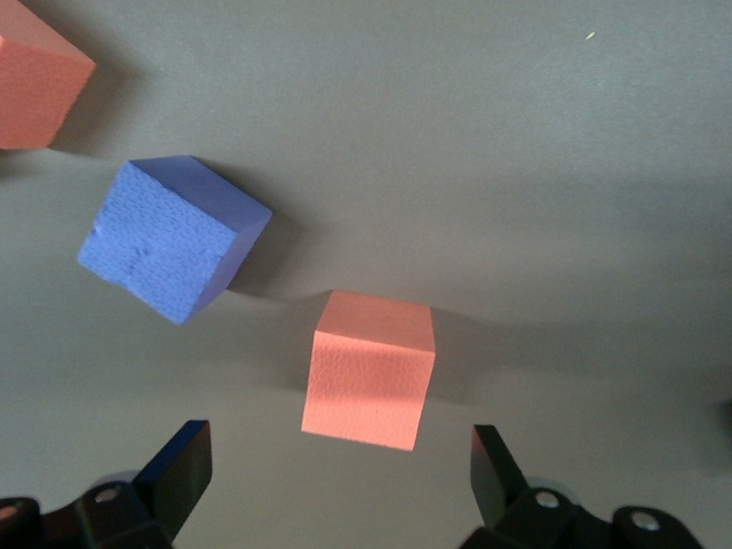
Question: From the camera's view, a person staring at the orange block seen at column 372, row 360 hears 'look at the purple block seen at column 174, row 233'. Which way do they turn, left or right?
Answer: left

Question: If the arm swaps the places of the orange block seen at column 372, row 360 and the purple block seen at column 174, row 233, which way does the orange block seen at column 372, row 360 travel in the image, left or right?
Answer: left

